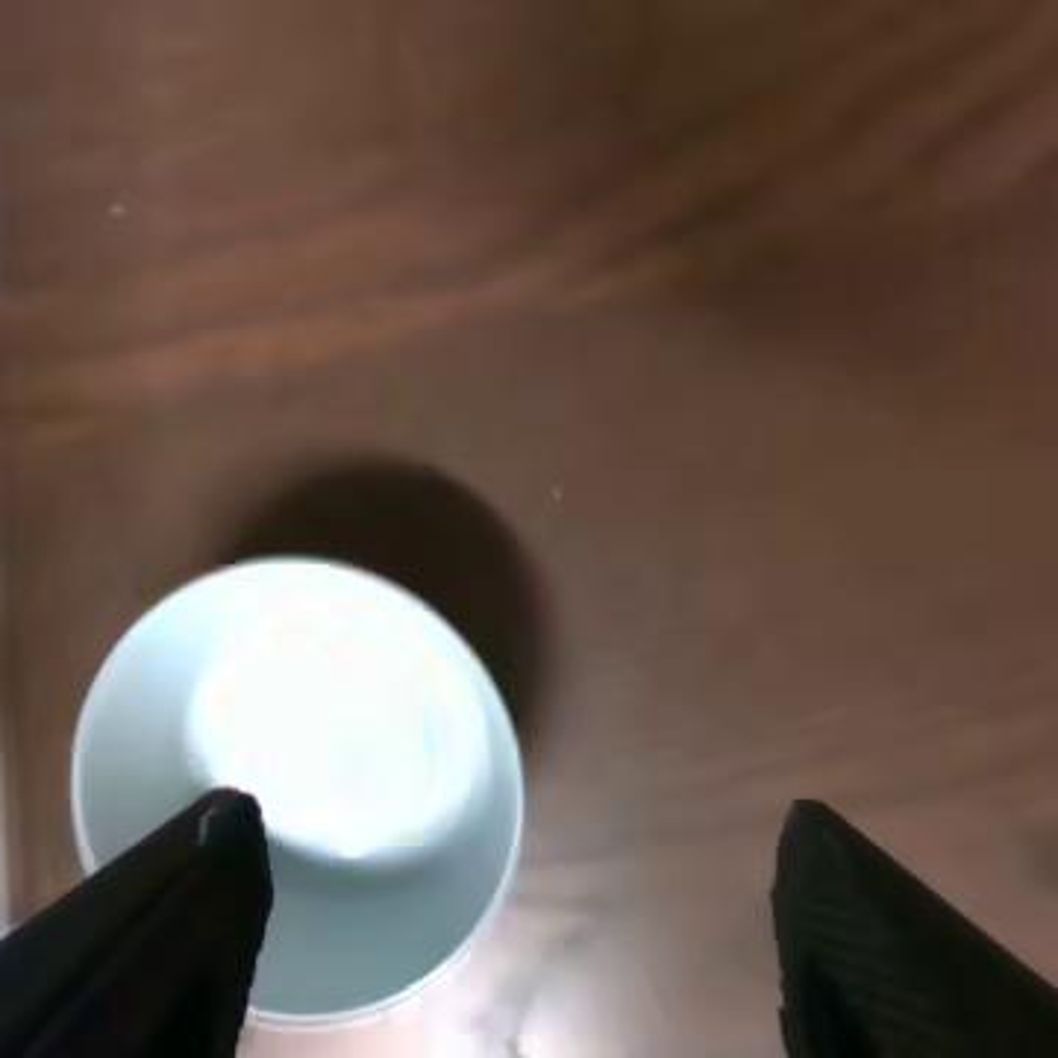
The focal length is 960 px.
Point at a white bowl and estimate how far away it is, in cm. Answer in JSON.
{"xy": [292, 689], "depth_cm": 29.2}
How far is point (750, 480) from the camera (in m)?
0.280
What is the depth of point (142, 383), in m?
0.302
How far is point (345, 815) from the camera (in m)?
0.288
